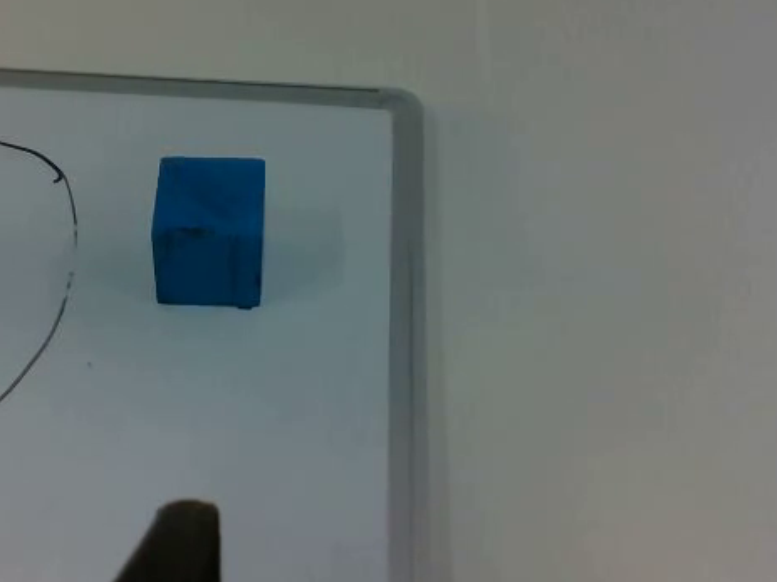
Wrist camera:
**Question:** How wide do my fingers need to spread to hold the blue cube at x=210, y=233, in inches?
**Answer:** 1.9in.

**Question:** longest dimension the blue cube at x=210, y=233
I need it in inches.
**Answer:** 2.7in.

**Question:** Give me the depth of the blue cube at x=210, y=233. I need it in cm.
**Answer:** 44.8cm.

